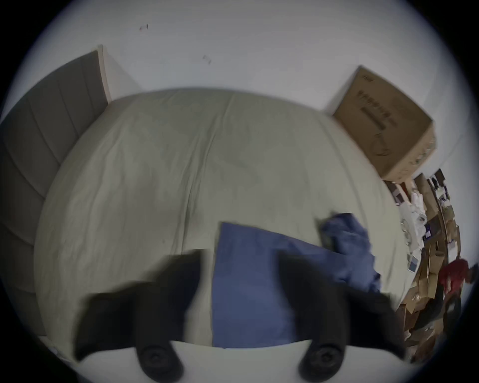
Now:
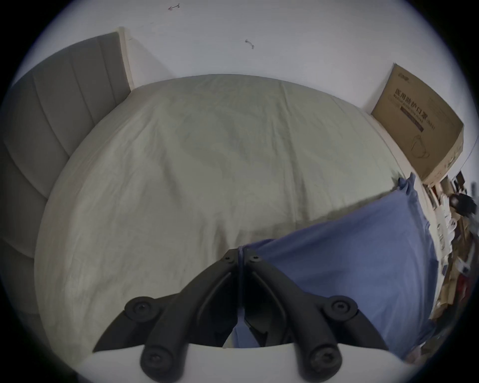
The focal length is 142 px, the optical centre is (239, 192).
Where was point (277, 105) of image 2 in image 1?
[213, 119]
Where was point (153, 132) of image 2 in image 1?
[118, 149]
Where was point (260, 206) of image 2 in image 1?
[168, 197]
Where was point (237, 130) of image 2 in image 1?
[170, 147]
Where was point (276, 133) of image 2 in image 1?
[198, 146]
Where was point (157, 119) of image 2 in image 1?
[122, 138]
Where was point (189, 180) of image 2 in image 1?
[134, 183]
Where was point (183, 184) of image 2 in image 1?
[131, 185]
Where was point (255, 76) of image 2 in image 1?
[211, 87]
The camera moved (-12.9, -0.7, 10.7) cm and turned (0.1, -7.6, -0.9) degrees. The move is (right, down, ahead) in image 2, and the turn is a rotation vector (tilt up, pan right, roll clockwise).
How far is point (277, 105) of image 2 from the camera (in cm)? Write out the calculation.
In image 1: (213, 119)
Lens distortion: too large to triangulate
Estimated depth ≈ 33.0 cm
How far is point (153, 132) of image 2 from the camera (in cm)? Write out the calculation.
In image 1: (118, 149)
Lens distortion: too large to triangulate
Estimated depth ≈ 23.1 cm
